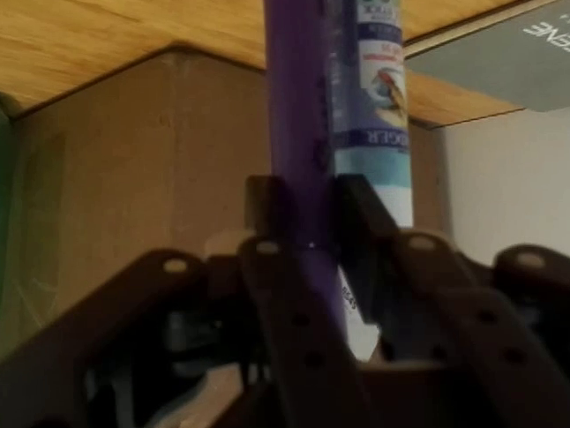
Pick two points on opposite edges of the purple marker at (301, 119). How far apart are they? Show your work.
Physical span ≈ 1.5 cm
Endpoints: (269, 121), (327, 118)
Apparent span = √((327 − 269)² + (121 − 118)²) = 58 px
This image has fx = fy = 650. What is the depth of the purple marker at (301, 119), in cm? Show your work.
Distance = focal length × physical span ÷ apparent span = 650 × 1.5 ÷ 58 = 16.8 cm
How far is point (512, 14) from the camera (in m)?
0.238
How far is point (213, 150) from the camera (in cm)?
28.5
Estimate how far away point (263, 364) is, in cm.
10.1
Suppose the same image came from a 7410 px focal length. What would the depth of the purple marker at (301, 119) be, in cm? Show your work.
Distance = focal length × physical span ÷ apparent span = 7410 × 1.5 ÷ 58 = 191.6 cm
